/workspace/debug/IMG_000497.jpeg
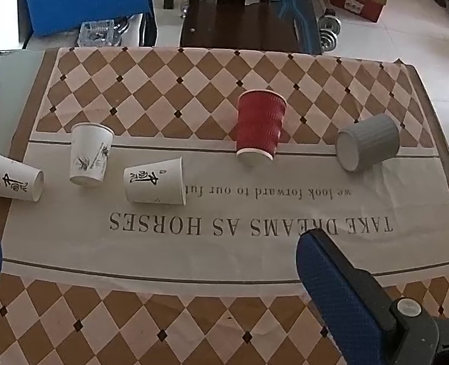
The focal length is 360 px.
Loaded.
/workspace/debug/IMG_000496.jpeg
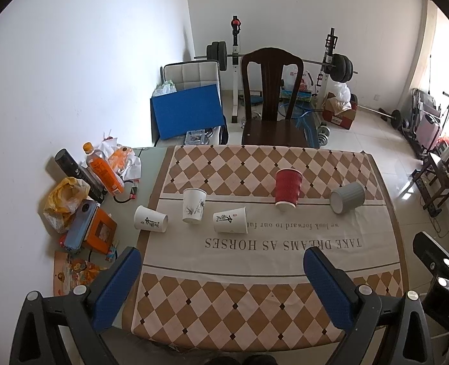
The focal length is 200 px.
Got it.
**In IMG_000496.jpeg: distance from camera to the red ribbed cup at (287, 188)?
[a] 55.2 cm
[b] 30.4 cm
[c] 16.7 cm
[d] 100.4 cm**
a

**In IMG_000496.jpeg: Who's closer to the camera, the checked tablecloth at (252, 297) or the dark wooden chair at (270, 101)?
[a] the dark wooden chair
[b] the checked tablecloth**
b

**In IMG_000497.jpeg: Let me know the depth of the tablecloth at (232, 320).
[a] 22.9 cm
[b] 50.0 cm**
b

